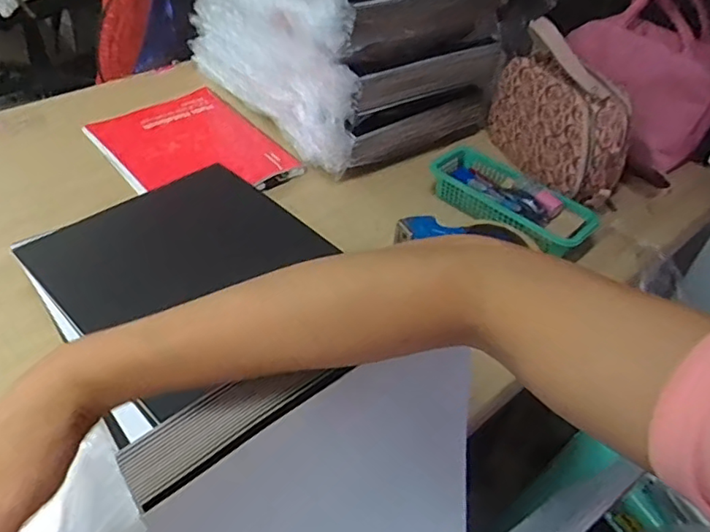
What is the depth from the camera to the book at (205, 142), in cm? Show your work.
Opposite edges: (83, 127), (303, 172)
Physical span across the line of sight ≈ 33.0 cm
Span in pixels = √((303 − 83)² + (172 − 127)²) = 225 px
Focal length ≈ 580 px
Depth = focal length × physical span / span in pixels = 580 × 33.0 / 225 = 85.1 cm
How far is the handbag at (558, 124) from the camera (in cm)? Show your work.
Opposite edges: (504, 64), (620, 179)
Physical span across the line of sight ≈ 23.4 cm
Span in pixels = √((620 − 504)² + (179 − 64)²) = 163 px
Depth = focal length × physical span / span in pixels = 580 × 23.4 / 163 = 83.3 cm
